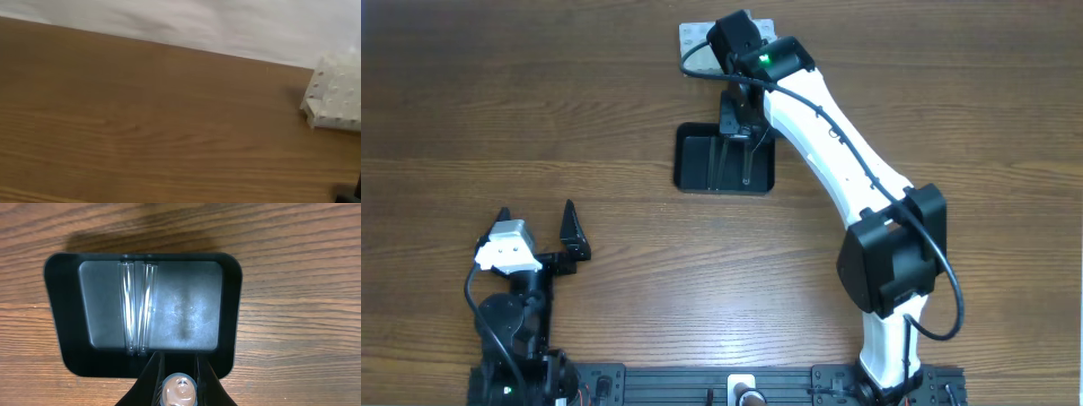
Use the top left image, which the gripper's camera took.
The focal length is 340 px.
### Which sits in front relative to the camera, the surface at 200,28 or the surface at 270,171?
The surface at 270,171.

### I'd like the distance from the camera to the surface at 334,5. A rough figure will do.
583 millimeters.

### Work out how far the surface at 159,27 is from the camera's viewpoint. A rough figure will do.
618 millimeters.

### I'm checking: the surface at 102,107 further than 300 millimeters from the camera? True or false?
True.

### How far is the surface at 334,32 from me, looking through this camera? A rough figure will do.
607 millimeters.

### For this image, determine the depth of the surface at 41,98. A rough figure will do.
421 millimeters.

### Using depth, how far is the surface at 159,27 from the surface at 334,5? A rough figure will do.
304 millimeters.

